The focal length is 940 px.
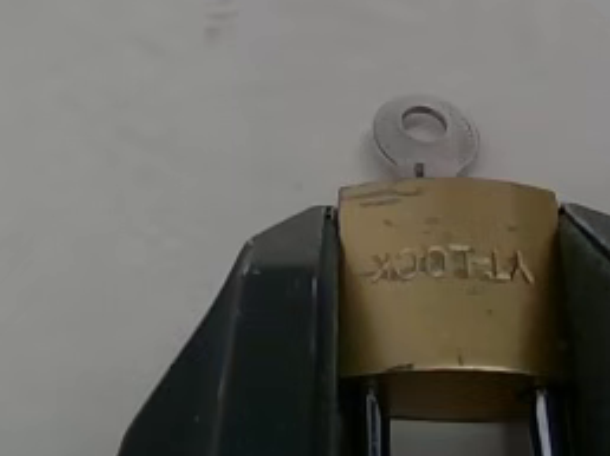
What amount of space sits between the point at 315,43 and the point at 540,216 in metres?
0.04

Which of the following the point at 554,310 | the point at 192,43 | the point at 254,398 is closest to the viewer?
the point at 254,398

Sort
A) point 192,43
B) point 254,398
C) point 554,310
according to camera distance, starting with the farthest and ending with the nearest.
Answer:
point 192,43
point 554,310
point 254,398

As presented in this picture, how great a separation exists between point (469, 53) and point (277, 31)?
0.03 m

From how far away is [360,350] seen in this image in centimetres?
9.1

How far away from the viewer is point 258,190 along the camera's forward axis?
10.9 centimetres

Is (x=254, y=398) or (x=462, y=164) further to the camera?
(x=462, y=164)

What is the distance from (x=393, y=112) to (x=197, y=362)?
0.05 metres

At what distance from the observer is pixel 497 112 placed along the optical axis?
0.387ft

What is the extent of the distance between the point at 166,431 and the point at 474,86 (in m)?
0.07

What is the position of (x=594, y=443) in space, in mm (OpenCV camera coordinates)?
(26, 19, 83)

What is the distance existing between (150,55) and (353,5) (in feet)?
0.10

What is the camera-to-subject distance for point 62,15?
0.13 metres

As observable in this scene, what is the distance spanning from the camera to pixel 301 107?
118 millimetres

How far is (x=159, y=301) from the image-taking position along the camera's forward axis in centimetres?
10.0

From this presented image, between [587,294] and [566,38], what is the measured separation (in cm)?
5.4

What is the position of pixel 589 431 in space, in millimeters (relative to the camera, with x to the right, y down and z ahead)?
(26, 19, 85)

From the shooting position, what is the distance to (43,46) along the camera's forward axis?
12.5cm

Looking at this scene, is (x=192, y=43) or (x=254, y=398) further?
(x=192, y=43)

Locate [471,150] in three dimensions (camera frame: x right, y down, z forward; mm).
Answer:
(20, -9, 110)

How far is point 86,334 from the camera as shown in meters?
0.10

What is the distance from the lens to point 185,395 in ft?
0.24
